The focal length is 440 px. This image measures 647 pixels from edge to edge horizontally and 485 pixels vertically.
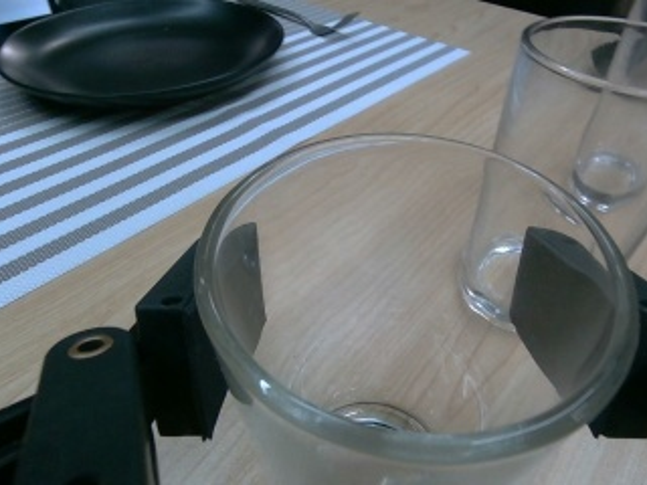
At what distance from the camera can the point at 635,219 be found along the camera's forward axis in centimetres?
13.1

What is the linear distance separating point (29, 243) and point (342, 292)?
0.186 m

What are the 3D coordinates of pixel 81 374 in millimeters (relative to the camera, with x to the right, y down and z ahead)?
(-34, 19, 64)

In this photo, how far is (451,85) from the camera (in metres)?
0.358

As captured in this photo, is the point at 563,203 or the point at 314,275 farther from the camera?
the point at 314,275

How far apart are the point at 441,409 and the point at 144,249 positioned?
0.526 feet

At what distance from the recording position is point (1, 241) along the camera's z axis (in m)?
0.228

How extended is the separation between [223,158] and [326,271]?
189 millimetres

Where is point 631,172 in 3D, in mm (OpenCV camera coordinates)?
(88, -20, 119)

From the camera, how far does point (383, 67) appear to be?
1.252 ft

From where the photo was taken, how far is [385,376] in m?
0.147

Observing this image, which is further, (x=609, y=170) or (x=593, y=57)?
(x=593, y=57)

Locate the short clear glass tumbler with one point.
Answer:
(405, 334)

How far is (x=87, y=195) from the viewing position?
0.254 meters

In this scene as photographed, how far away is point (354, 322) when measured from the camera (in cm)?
13.0

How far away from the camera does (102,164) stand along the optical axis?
276 millimetres

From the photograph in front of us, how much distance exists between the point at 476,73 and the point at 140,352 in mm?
383

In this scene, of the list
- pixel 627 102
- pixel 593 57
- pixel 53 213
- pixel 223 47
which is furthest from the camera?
pixel 223 47
